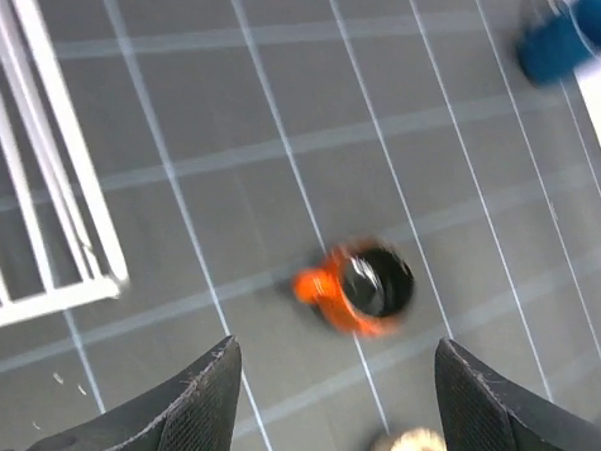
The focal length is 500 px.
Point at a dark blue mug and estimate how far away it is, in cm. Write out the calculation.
Pixel: (583, 27)
Edge pixels: (552, 14), (584, 62)
Span in pixels = √((584 − 552)² + (62 − 14)²) = 58 px
Real span ≈ 6.8 cm
Distance = focal length × real span ÷ span in pixels = 500 × 6.8 ÷ 58 = 58.6 cm
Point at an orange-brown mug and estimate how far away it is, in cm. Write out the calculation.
Pixel: (362, 286)
Edge pixels: (325, 259), (401, 317)
Span in pixels = √((401 − 325)² + (317 − 259)²) = 96 px
Real span ≈ 8.1 cm
Distance = focal length × real span ÷ span in pixels = 500 × 8.1 ÷ 96 = 42.2 cm
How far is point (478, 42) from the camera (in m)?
0.59
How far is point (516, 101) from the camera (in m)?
0.61
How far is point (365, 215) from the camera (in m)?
0.48
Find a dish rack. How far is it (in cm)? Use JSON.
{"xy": [75, 267], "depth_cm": 36.2}
